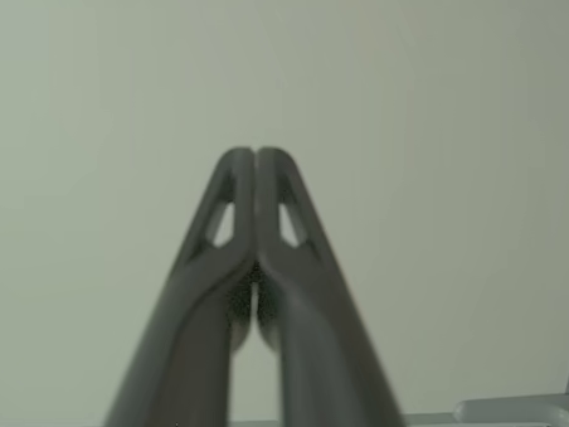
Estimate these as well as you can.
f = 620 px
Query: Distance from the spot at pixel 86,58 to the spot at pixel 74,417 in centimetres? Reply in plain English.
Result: My estimate is 56.5cm.
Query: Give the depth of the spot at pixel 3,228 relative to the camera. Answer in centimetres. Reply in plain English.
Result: The depth is 75.3cm.
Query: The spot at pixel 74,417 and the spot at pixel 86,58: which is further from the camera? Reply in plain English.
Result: I think the spot at pixel 74,417.
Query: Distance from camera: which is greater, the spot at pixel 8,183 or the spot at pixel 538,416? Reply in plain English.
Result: I think the spot at pixel 538,416.
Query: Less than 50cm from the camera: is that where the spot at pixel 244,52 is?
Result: no
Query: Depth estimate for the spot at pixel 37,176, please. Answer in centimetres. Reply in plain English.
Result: Somewhere near 71.6cm.
